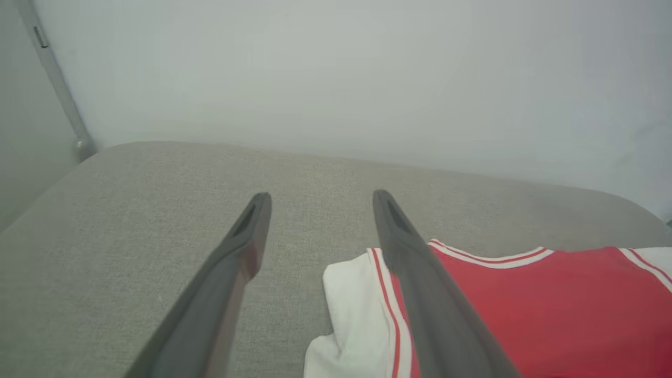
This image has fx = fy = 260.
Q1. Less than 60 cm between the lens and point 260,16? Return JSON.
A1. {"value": true}

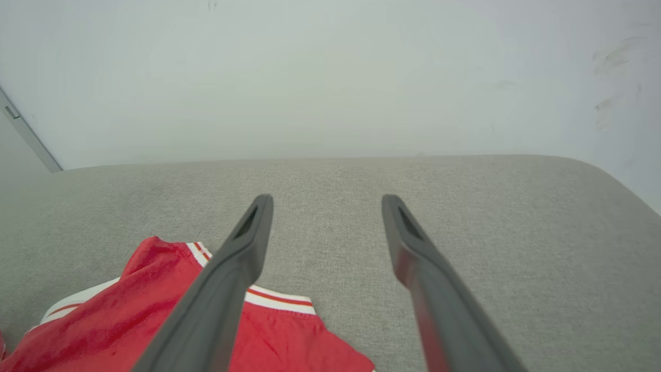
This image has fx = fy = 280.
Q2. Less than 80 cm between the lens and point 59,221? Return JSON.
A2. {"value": true}

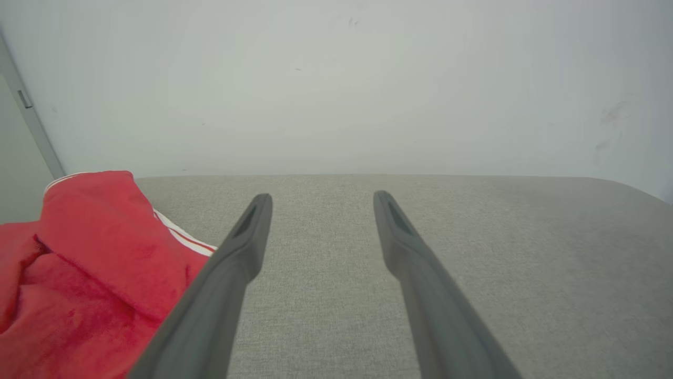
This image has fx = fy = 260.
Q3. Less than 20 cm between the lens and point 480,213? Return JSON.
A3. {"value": false}

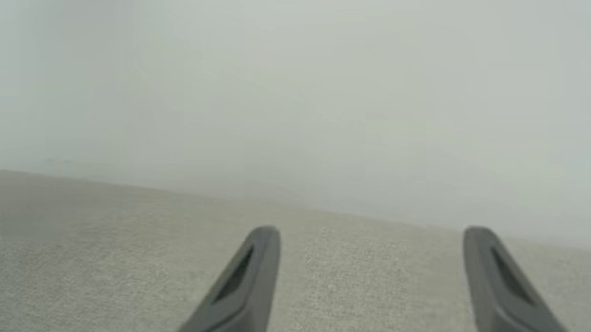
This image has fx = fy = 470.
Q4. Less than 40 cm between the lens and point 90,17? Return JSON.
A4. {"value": false}

